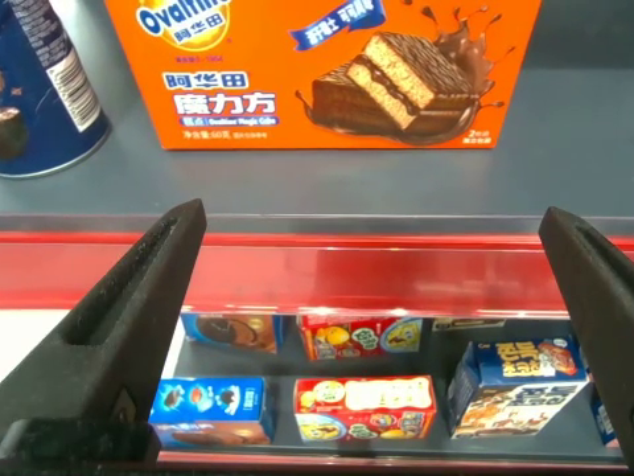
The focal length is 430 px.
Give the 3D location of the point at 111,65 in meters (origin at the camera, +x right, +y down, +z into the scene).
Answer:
(-0.136, -0.115, 0.295)

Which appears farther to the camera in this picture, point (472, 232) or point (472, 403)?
point (472, 403)

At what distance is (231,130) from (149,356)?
0.520 feet

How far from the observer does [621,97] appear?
0.809 ft

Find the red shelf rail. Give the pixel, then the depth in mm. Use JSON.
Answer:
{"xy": [352, 271], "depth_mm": 193}

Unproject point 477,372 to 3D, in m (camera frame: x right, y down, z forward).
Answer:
(0.161, 0.134, 0.422)

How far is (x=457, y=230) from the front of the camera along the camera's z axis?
0.185 metres

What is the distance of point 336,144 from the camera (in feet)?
0.745

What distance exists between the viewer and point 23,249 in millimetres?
205

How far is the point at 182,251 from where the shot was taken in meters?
0.109

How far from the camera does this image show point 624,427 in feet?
0.275

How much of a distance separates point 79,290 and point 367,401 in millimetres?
349

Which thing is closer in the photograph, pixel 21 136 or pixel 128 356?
pixel 128 356

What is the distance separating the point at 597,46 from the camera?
0.928ft

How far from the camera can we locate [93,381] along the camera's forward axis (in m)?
0.072

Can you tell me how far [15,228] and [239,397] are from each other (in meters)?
0.344

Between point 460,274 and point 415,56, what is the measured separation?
0.326 ft

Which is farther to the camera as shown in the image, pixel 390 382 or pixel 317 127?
pixel 390 382
